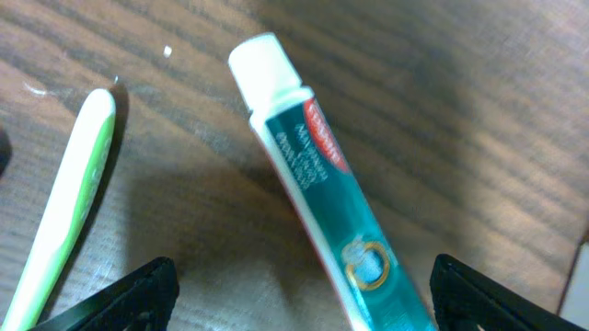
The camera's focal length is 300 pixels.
Counting items across the picture from one side, which side, right or left, should you count from for the toothpaste tube to be counted before the white cap at (260, 65)?
[1] left [2] right
-> 2
If a detector's box for the toothpaste tube landed squarely on the white cap at (260, 65), is the box displaced to the left or right of where it belongs?
[1] left [2] right
-> 1
